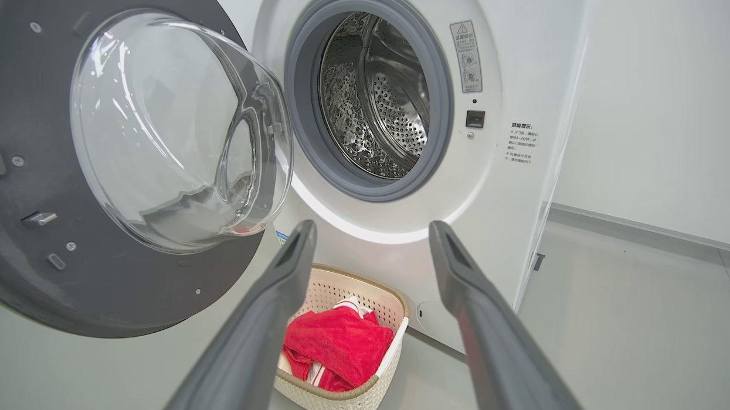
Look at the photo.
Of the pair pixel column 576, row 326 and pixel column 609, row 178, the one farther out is pixel column 609, row 178.
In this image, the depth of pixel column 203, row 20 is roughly thirty-five centimetres.
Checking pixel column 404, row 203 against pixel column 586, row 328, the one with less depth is pixel column 404, row 203.
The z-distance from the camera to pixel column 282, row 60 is fifty-one centimetres.
